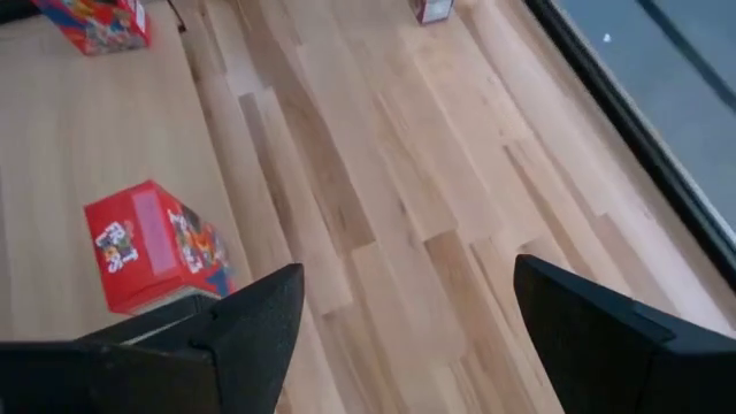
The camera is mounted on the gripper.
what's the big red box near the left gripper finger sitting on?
it's sitting on the pale wooden panel on the left side.
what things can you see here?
i can see some red boxes with colorful prints, light wood surfaces, two black gripper fingers and a black edge next to a bluish grey area.
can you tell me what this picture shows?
it's a view past two black gripper fingers of a wooden surface with a few colorful boxes on or around it and a dark-edged bluish grey area at the upper right.
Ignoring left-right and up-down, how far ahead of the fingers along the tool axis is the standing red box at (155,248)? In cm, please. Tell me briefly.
9.9 cm or so.
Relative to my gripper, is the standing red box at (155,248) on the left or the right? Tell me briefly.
That's left.
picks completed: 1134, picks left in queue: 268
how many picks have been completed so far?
1134 picks have been completed so far.
